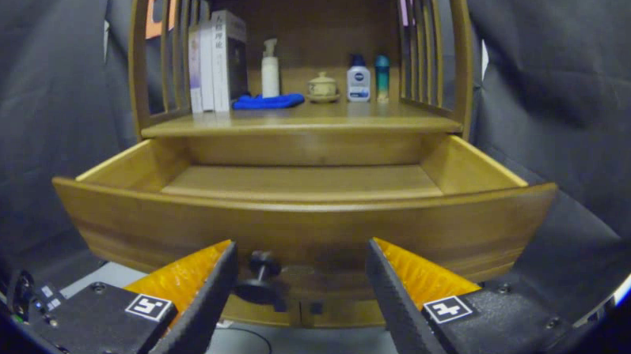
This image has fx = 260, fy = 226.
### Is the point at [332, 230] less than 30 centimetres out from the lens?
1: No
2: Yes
2: Yes

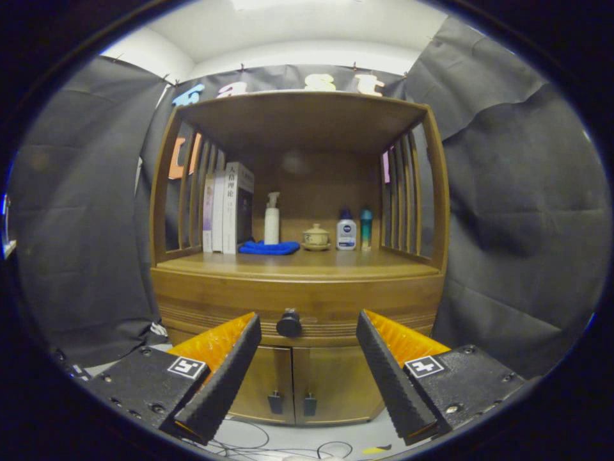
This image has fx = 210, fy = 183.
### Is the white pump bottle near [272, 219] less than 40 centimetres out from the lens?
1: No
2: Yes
1: No

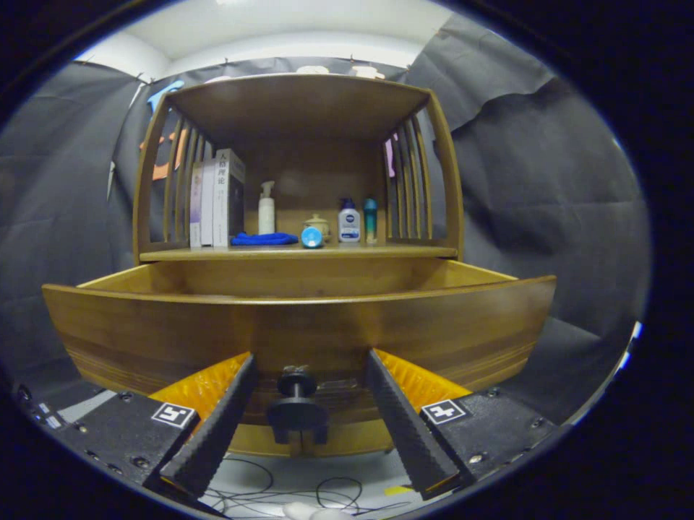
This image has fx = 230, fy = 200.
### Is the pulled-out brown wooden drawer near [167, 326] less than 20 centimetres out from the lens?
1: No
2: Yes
2: Yes

